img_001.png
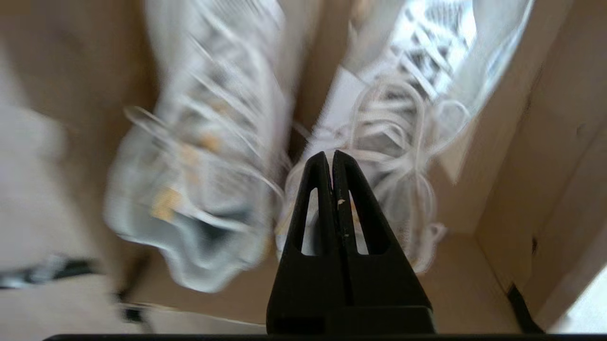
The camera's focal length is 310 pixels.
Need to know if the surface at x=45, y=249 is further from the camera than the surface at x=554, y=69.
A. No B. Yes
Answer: B.
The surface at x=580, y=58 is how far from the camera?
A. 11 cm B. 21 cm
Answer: B.
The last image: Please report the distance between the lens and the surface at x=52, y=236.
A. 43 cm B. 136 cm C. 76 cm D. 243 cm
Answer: A.
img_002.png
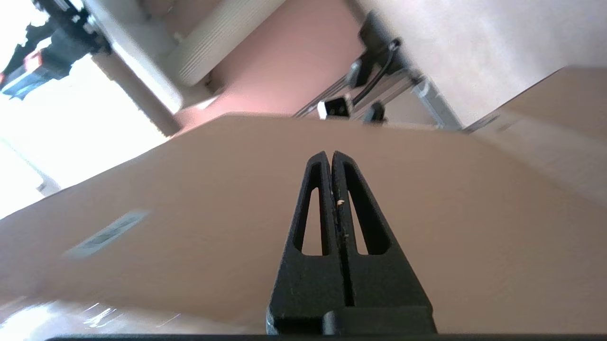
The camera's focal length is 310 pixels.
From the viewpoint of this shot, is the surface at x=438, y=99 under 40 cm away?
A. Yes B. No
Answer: B.
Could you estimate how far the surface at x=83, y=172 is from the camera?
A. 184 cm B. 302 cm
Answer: A.
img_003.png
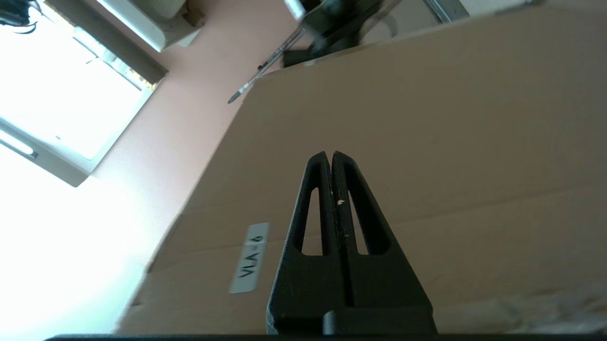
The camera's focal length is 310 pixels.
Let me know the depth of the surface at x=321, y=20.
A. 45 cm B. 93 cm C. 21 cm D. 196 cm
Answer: A.
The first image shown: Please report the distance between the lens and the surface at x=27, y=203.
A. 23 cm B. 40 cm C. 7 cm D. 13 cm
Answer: B.
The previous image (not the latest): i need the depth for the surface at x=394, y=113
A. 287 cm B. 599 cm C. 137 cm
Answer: C.
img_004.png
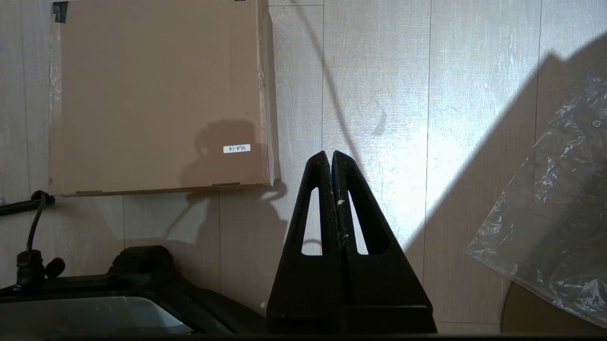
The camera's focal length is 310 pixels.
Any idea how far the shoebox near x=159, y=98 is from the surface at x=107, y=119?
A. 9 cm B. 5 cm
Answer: A.
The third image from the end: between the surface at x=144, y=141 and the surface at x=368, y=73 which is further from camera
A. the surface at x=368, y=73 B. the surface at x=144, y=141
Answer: B.
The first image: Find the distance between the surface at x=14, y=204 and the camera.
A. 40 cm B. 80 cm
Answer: A.
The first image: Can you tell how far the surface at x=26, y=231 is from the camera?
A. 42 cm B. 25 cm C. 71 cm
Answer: A.
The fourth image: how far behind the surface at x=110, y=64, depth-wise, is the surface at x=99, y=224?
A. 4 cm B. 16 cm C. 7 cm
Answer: B.
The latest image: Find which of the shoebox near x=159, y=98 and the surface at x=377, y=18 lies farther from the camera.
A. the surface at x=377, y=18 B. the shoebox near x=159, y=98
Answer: A.
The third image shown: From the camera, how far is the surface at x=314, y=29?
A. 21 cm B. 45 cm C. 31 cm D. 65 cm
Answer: B.
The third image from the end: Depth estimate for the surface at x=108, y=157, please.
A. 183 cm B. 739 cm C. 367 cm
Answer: A.
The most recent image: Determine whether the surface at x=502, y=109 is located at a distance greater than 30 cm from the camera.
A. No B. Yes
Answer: B.
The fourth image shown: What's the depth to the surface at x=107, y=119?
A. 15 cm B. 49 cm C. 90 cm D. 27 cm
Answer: B.
